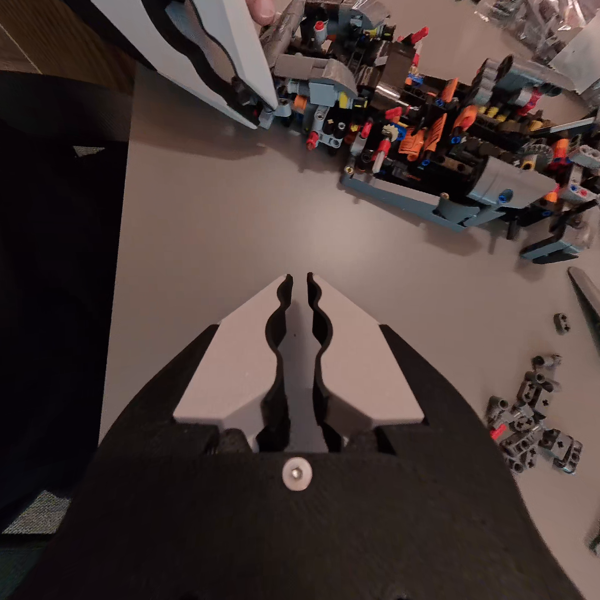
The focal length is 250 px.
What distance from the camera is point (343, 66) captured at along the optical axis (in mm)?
150

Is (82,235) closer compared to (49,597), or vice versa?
(49,597)

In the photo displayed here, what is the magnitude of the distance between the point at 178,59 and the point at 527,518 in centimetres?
23.5

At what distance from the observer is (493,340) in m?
0.19

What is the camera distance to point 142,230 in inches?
6.74

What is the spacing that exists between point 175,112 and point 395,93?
15.6cm

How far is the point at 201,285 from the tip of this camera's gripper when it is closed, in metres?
0.07

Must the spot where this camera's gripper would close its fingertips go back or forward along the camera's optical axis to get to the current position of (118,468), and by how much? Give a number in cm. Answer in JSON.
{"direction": "back", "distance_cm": 9.9}

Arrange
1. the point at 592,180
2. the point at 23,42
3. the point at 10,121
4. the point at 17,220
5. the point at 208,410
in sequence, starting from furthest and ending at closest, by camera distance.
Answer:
the point at 23,42
the point at 10,121
the point at 592,180
the point at 17,220
the point at 208,410

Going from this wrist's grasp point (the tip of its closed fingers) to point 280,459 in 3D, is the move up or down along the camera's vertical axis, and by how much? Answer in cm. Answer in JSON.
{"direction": "down", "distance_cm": 4.7}

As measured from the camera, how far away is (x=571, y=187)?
7.11 inches

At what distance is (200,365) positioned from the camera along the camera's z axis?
0.254ft

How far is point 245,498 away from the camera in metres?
0.05

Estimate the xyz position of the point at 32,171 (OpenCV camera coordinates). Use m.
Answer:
(-0.197, -0.095, 0.186)

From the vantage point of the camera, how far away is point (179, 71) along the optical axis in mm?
151

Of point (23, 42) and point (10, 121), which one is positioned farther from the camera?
point (23, 42)

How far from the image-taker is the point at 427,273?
190 millimetres

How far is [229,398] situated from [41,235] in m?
0.20

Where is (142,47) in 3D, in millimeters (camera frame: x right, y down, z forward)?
(-90, -145, 144)

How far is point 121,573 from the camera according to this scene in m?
0.04

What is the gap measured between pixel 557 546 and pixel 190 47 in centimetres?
38.9

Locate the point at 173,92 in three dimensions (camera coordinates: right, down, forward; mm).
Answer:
(-96, -158, 191)

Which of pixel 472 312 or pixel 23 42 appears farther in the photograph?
pixel 23 42

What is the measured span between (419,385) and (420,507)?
0.106 ft

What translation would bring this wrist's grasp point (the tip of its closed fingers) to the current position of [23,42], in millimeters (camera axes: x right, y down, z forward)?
(-433, -388, 241)

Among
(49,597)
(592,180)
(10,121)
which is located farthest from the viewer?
(10,121)

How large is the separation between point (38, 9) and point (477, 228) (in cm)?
63.9
